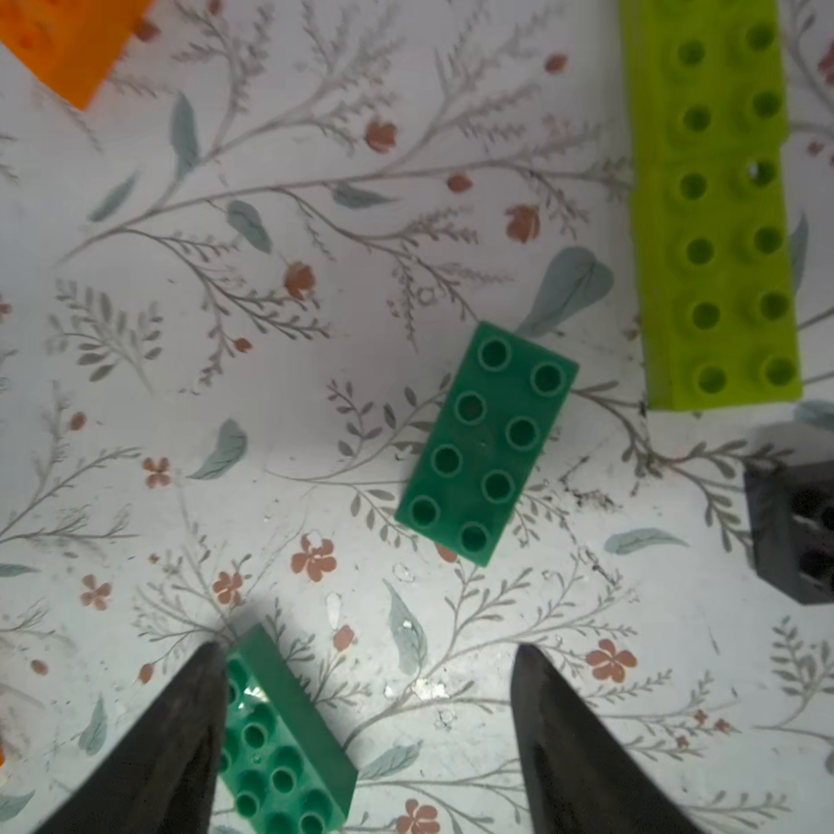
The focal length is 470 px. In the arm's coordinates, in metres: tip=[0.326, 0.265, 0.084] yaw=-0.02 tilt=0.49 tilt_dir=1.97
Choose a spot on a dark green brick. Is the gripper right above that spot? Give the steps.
Dark green brick: pixel (285, 744)
Going straight down, the gripper lands at: (415, 557)
Gap right in the image ~ -0.042 m
Gap up in the image ~ -0.058 m
Image right, in the arm's axes = (cos(yaw), sin(yaw)) = (cos(-0.02), sin(-0.02)) = (1.000, -0.020)
Image up, in the arm's axes = (-sin(yaw), cos(yaw)) = (0.020, 1.000)
Move = gap right * image right + gap up * image up = -0.042 * (1.000, -0.020) + (-0.058) * (0.020, 1.000) = (-0.043, -0.057) m
New position = tip + move = (0.326, 0.265) + (-0.043, -0.057) = (0.283, 0.208) m
Distance to move = sqrt((-0.043)**2 + (-0.057)**2) = 0.071 m
Lined up (within 0.02 m)? 0.071 >= 0.02, so no
